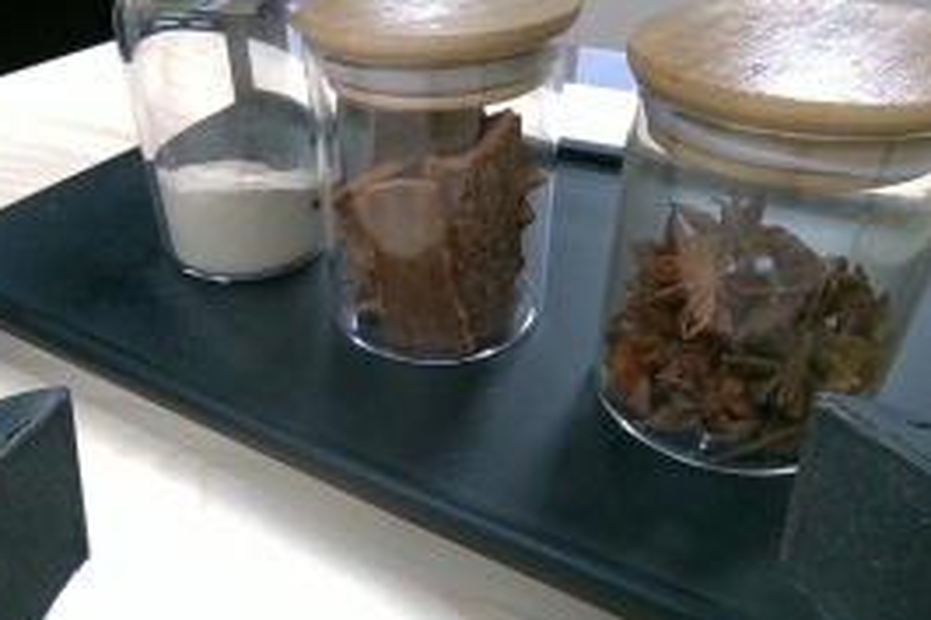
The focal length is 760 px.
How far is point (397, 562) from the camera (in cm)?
17.2
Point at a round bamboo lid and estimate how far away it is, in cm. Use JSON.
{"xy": [806, 64], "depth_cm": 13.6}
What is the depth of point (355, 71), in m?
0.170
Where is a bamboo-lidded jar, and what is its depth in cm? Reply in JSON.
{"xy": [435, 57], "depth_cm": 15.9}
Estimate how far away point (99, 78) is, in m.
0.478
